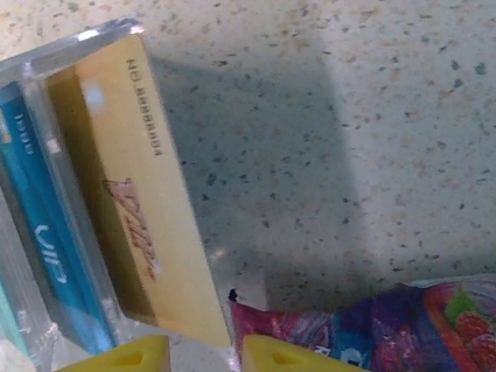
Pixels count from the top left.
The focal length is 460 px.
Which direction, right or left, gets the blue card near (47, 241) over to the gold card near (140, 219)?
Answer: Right
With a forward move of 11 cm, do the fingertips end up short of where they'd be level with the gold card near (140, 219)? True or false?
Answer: False
